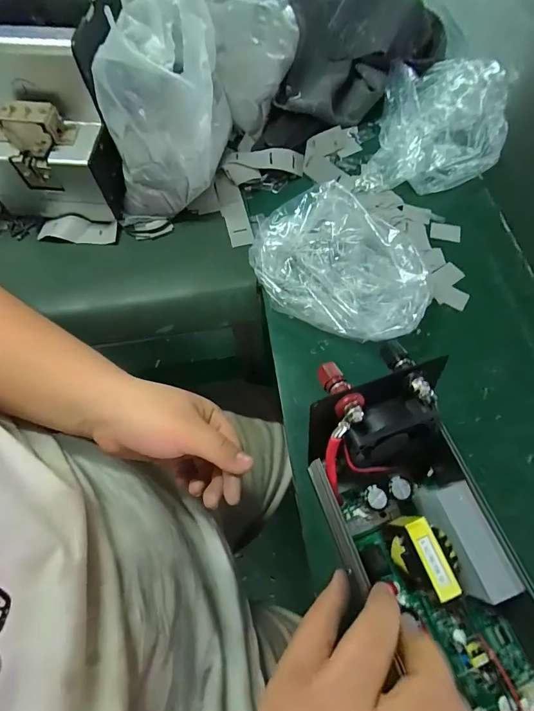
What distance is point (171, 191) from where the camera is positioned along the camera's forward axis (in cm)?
38.0

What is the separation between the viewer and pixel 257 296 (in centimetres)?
39.3

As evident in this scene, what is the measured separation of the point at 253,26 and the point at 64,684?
598 millimetres

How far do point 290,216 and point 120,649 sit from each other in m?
0.389

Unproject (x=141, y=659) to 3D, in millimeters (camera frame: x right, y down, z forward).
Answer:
(-88, 212, 257)

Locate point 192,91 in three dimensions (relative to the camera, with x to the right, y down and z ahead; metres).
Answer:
(-0.066, -0.233, 0.325)

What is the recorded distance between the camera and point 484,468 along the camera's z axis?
1.010 feet

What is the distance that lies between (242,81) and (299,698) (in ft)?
1.816

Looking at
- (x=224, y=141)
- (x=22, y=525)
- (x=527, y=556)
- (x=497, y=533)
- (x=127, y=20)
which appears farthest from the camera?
(x=224, y=141)

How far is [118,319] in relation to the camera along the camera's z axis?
0.387 m

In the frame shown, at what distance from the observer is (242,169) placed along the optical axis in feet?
1.383

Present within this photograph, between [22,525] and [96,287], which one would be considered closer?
[22,525]

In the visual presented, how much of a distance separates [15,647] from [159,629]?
0.109 metres

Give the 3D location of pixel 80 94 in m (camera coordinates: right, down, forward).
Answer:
(-0.175, -0.245, 0.346)

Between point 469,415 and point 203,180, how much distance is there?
0.354 metres

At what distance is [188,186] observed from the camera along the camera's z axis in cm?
37.8

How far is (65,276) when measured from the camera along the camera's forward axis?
397mm

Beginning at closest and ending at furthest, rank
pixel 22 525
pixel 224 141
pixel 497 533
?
1. pixel 22 525
2. pixel 497 533
3. pixel 224 141

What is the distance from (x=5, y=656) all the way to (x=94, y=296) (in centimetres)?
29.8

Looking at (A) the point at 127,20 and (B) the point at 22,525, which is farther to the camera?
(A) the point at 127,20

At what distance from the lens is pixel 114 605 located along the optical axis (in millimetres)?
254

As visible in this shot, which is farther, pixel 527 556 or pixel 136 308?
pixel 136 308

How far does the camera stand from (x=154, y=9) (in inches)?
12.88
